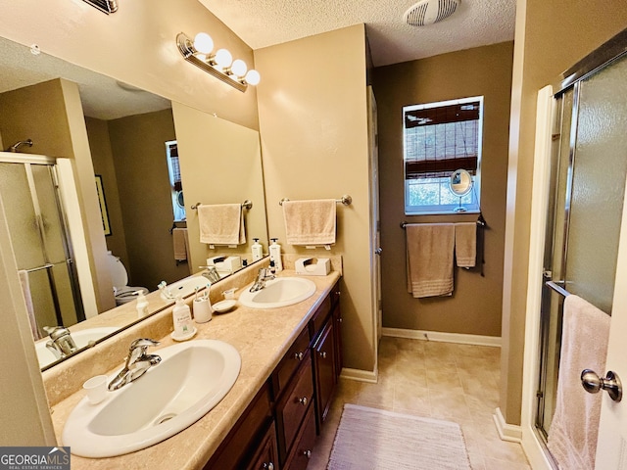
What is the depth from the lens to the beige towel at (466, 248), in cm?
229.1
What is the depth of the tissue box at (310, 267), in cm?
194.1
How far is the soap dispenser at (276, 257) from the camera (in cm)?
201.0
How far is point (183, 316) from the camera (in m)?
1.152
